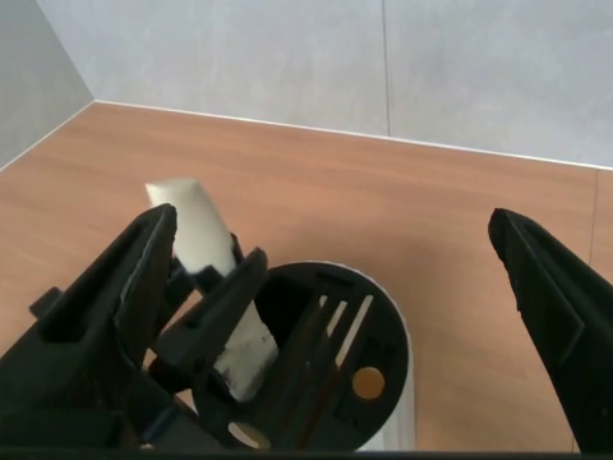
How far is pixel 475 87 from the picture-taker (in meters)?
0.589

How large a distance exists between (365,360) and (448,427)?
0.702 ft

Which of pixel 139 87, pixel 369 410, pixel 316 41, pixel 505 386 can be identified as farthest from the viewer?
pixel 139 87

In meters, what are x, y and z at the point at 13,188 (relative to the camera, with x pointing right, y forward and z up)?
(-0.657, 0.921, 0.093)

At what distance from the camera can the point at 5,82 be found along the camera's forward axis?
2.803ft

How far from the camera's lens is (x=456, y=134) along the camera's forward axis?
0.658 metres

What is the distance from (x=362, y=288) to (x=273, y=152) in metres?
0.533

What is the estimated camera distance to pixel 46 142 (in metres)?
1.004

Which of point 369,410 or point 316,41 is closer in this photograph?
point 369,410

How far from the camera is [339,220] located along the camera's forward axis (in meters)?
0.657

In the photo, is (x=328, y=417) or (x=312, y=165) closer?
(x=328, y=417)

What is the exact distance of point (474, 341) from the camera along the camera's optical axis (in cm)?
47.6

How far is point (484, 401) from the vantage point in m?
0.428

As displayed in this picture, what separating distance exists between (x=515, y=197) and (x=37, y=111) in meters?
0.982

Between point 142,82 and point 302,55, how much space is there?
0.441m

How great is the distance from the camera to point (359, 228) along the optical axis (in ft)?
2.091

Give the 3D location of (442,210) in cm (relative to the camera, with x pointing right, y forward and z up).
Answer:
(20.3, 62.2, 2.9)

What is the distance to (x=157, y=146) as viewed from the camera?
891mm

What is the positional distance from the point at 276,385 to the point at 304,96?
1.915 ft

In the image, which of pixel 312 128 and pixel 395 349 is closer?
pixel 395 349

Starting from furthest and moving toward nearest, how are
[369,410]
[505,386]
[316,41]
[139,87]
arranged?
[139,87]
[316,41]
[505,386]
[369,410]

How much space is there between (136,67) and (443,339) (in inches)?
32.68

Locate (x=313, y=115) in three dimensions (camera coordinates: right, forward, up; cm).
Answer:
(1.2, 76.7, 21.0)
